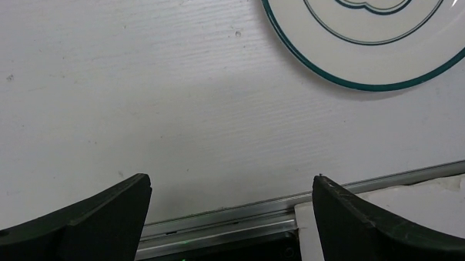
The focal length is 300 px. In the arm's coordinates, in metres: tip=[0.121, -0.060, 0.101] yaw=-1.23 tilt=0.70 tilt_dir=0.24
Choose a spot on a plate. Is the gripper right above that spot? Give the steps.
Plate: pixel (373, 25)
Where the gripper would land: (224, 148)
Offset right in the picture ≈ 0.112 m
Offset up in the picture ≈ 0.093 m
Picture right, in the arm's axes = (cos(yaw), sin(yaw)) = (cos(-1.23), sin(-1.23)) = (0.334, -0.942)
Picture up, in the arm's axes = (-sin(yaw), cos(yaw)) = (0.942, 0.334)
Move = offset right × picture right + offset up × picture up = 0.112 × (0.334, -0.942) + 0.093 × (0.942, 0.334) = (0.125, -0.074) m
New position = tip + move = (0.121, -0.060) + (0.125, -0.074) = (0.246, -0.134) m
Length of the move = √(0.125² + (-0.074)²) = 0.145 m
Lined up (within 0.02 m)? 0.145 ≥ 0.02, so no
